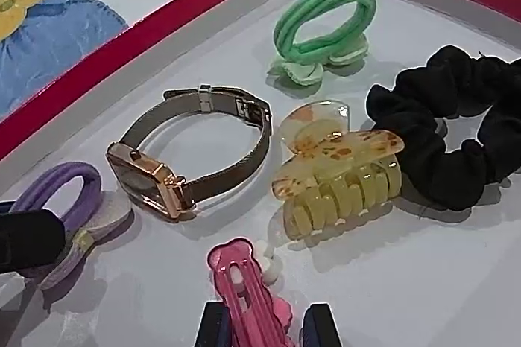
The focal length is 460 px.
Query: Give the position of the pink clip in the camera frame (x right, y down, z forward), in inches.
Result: 0.0, 1.3, 4.9
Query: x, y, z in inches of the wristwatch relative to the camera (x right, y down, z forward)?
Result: -1.6, -0.3, 6.2
